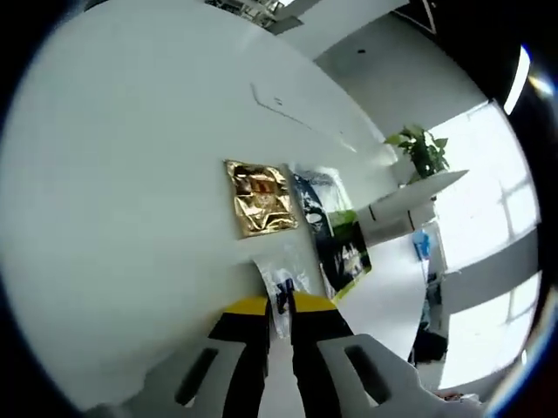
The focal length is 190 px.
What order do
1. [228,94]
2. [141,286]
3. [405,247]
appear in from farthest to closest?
1. [405,247]
2. [228,94]
3. [141,286]

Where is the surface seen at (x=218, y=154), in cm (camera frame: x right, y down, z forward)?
(-5.2, -4.4, 14.0)

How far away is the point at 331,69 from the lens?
2.347 m

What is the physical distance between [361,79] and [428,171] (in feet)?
7.445

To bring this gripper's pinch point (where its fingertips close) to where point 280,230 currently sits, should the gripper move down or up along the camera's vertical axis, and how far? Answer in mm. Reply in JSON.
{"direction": "up", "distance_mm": 33}

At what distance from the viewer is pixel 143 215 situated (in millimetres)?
87

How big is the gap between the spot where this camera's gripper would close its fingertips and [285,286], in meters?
0.009

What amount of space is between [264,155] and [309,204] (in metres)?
0.067

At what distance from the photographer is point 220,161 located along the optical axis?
5.46 inches

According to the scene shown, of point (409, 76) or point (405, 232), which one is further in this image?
point (409, 76)

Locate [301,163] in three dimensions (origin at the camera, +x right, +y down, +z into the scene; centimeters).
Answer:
(2.2, -5.4, 21.3)

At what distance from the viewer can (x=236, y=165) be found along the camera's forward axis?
14.5cm

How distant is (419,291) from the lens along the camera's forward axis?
0.511 meters

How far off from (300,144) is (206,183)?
14.8 centimetres

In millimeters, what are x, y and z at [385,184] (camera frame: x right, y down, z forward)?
(341, -82, 540)

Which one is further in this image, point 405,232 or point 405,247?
point 405,247

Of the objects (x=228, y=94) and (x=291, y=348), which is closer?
(x=291, y=348)

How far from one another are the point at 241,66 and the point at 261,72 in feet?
0.142

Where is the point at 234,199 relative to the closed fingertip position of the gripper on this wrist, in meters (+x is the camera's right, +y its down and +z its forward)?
(-0.032, -0.057, 0.007)

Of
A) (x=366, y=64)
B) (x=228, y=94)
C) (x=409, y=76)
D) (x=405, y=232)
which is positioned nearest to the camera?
(x=228, y=94)

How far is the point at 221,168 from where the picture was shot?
0.450 ft

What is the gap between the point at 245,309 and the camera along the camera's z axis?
8.8cm

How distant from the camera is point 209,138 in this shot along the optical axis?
0.454 feet

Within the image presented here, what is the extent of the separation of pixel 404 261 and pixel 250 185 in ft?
1.623

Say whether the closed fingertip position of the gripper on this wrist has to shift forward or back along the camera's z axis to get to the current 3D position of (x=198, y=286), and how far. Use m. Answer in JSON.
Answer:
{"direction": "back", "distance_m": 0.029}

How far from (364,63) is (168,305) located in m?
3.245

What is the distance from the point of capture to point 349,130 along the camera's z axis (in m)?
0.462
